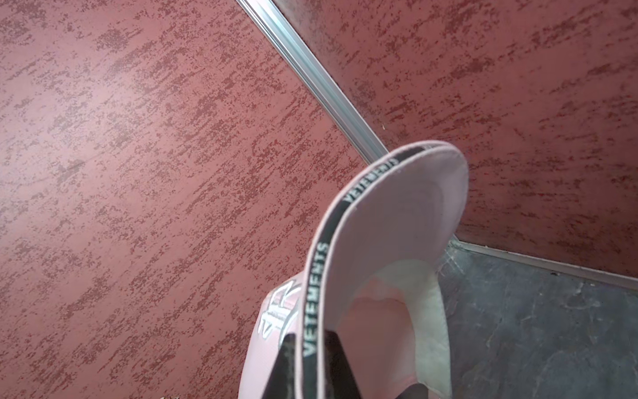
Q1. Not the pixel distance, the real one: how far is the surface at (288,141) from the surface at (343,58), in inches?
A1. 6.0in

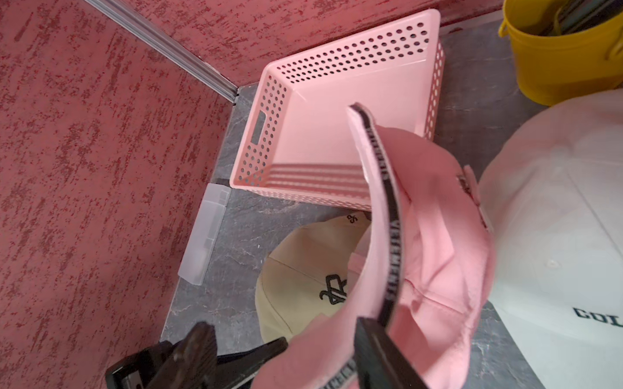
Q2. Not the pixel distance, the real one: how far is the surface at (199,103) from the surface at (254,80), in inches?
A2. 6.5in

